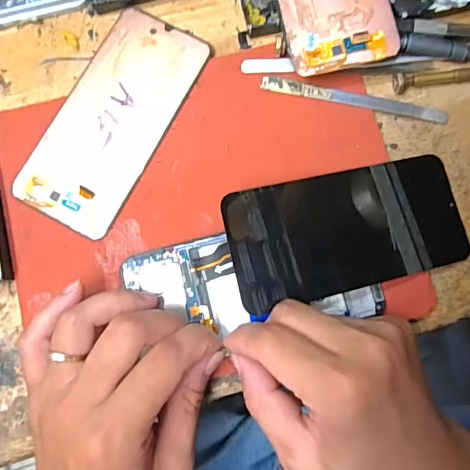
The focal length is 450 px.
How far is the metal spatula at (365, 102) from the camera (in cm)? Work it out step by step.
Opposite edges: (261, 81), (448, 118)
Physical size ~ 12.9 cm
Apparent size = sqrt((448 - 261)**2 + (118 - 81)**2) = 191 px
Distance = focal length * physical size / apparent size = 450 * 12.9 / 191 = 30.4 cm
